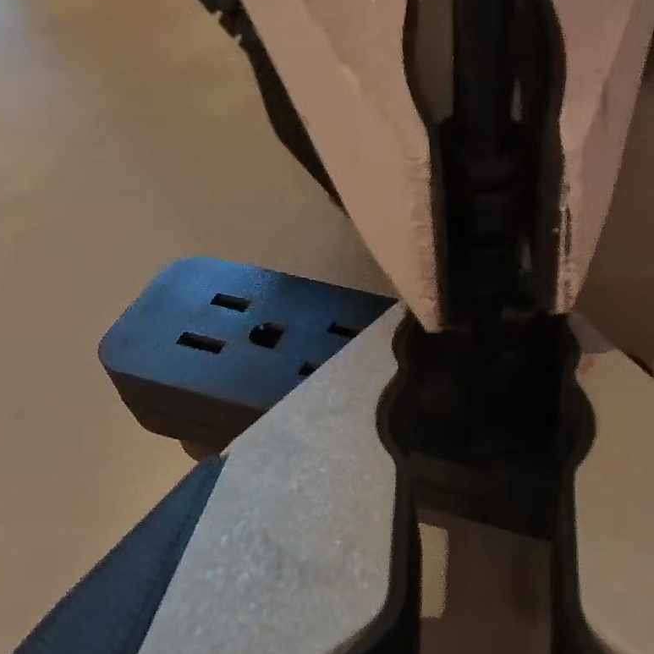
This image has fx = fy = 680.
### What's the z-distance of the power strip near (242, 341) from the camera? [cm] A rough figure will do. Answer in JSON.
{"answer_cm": 16}

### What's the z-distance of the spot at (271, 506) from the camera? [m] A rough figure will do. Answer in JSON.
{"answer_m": 0.09}

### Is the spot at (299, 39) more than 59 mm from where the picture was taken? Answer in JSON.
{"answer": true}

